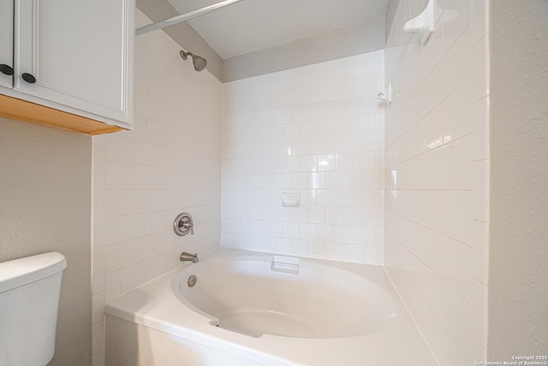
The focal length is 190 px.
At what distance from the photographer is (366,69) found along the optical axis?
1452 millimetres

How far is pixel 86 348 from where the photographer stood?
2.86ft

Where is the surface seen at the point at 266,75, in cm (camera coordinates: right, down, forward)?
(-7, -97, 173)

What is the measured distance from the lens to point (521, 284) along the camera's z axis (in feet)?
1.09

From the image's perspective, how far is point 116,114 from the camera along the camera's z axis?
73 cm

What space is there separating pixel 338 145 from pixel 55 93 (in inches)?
59.0

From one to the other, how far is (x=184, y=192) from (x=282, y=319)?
1.21m

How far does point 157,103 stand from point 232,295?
1.48m

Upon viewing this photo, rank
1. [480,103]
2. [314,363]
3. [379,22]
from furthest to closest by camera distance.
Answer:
[379,22] > [314,363] > [480,103]

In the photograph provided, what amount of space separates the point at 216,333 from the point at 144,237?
707mm

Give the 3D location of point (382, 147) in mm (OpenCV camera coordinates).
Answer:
(800, -265, 1421)

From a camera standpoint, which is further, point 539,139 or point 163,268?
point 163,268

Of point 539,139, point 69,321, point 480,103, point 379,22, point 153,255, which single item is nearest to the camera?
point 539,139

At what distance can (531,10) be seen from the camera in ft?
1.05

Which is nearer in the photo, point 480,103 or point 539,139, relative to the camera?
point 539,139

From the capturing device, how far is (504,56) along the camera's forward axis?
1.21 ft

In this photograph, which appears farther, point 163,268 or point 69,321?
point 163,268

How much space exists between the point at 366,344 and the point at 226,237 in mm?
1395

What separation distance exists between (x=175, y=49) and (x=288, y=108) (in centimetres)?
92

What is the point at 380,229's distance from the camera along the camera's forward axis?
1.43m

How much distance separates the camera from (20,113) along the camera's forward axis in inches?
25.0

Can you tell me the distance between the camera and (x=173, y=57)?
1.31 metres

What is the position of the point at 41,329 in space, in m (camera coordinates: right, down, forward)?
(-0.76, 0.48, 0.63)
